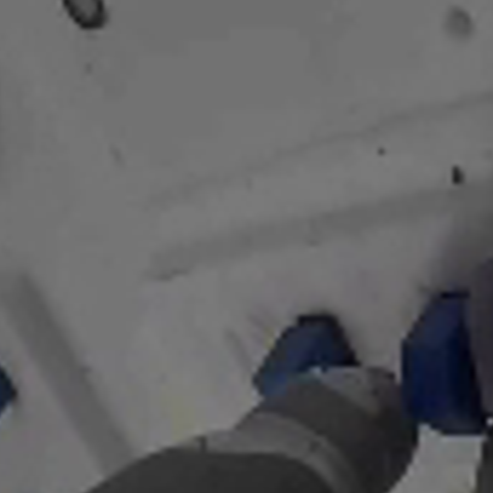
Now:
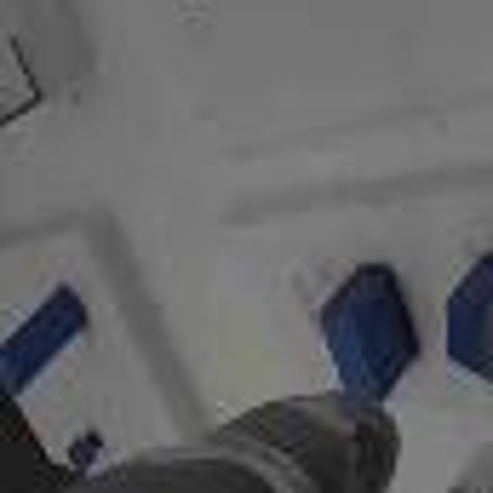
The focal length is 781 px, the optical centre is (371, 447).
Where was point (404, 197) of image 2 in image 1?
[343, 234]
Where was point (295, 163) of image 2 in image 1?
[218, 206]
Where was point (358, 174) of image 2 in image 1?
[289, 212]
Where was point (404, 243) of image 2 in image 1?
[346, 286]
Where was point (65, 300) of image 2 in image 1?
out of view
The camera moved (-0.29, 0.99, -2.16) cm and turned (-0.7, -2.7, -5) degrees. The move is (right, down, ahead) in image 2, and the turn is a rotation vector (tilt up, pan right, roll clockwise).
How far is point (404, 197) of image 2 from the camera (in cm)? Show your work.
In image 1: (343, 234)
Lens distortion: too large to triangulate
Depth by eye ~ 17.2 cm
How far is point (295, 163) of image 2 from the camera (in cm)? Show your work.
In image 1: (218, 206)
Lens distortion: too large to triangulate
Depth by eye ~ 19.5 cm
